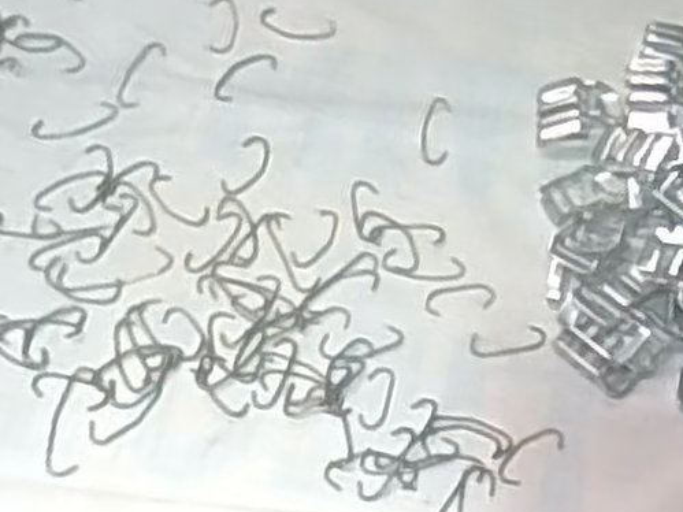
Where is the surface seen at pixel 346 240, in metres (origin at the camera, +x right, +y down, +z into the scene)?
(0.003, -0.007, 0.508)

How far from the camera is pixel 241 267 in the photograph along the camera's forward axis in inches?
19.93

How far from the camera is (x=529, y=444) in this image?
0.45m

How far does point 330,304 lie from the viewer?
493 millimetres

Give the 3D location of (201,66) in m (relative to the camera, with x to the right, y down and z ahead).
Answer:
(-0.068, -0.094, 0.563)

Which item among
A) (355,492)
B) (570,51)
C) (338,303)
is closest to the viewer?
(355,492)

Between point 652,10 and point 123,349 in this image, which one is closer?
point 123,349

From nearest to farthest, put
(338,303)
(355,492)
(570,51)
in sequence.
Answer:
(355,492), (338,303), (570,51)

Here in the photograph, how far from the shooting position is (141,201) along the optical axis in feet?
1.73

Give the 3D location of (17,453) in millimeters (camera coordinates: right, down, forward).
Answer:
(-132, 82, 468)

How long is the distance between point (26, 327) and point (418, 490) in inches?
7.41

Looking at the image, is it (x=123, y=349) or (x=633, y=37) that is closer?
(x=123, y=349)

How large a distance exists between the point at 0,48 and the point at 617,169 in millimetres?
314

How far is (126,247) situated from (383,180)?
12.2 cm

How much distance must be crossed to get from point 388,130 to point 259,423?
0.521 ft

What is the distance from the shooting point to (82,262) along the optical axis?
515mm

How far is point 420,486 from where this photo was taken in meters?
0.44

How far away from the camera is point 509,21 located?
0.56 m

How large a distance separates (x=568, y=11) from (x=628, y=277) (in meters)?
0.17

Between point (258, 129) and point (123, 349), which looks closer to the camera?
point (123, 349)

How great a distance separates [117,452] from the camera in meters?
0.46

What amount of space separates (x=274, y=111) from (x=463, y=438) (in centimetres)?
19.1

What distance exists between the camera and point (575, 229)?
49.4 centimetres
